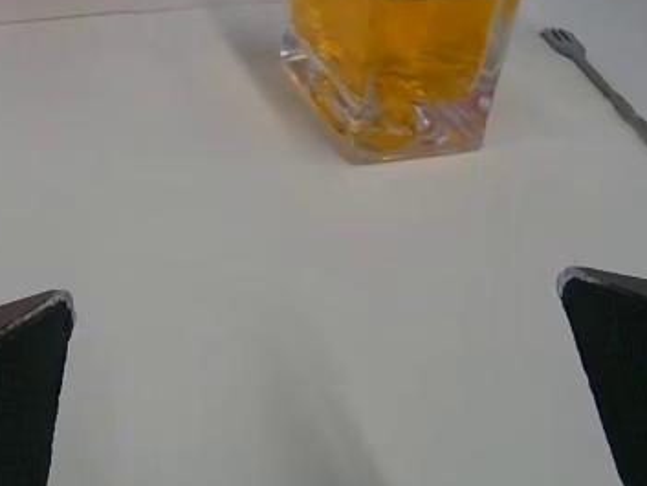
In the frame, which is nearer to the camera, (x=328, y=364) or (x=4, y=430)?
(x=4, y=430)

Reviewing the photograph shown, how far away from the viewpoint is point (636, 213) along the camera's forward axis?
0.797 ft

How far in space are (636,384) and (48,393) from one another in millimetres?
70

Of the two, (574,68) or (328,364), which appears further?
(574,68)

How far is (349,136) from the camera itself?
0.26m

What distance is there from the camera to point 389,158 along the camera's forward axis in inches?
10.13

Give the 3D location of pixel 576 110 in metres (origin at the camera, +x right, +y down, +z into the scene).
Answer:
(0.099, -0.052, 0.297)

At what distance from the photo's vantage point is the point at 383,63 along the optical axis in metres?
0.24

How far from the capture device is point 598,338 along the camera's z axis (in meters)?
0.10

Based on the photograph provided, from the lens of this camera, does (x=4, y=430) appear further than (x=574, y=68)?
No

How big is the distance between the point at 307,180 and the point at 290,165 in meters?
0.01

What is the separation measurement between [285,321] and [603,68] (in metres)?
0.21

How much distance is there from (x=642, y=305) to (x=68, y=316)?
71mm

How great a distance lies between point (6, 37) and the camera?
0.32m

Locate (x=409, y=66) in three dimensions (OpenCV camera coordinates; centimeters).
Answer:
(2.8, -5.8, 24.4)

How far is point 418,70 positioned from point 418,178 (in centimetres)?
3.6

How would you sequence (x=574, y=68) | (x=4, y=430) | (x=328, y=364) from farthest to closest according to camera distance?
(x=574, y=68)
(x=328, y=364)
(x=4, y=430)

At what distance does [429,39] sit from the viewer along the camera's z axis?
0.24m

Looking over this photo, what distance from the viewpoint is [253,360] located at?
0.18 meters

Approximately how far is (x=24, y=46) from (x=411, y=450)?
251 millimetres

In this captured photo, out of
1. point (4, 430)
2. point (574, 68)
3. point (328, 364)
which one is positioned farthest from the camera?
point (574, 68)

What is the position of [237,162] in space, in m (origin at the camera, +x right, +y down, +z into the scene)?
(-0.030, -0.028, 0.250)

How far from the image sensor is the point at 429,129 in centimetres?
25.8
